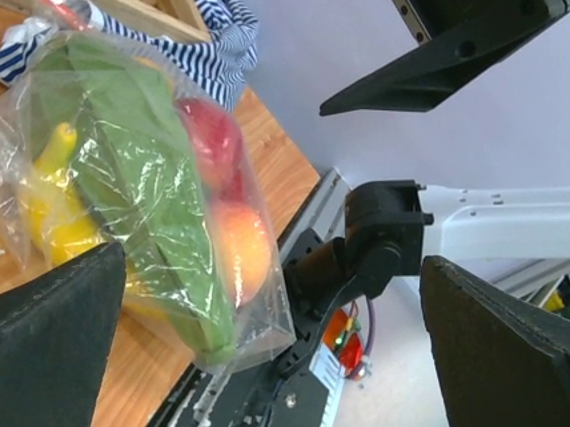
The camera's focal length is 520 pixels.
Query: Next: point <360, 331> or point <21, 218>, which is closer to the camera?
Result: point <21, 218>
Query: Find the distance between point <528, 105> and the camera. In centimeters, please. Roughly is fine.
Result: 71
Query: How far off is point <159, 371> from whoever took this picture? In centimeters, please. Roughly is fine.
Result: 35
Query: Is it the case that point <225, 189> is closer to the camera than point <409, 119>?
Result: Yes
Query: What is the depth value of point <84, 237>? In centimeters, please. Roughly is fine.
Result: 28
